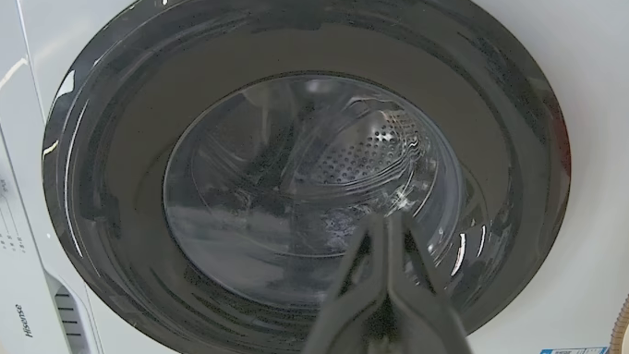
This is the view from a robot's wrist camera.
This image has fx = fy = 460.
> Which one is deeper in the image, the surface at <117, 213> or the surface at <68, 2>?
The surface at <117, 213>
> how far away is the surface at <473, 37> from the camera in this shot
331 mm
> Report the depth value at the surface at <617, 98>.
390 mm
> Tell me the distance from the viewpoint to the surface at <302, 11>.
328 mm
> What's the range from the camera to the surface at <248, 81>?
373 mm
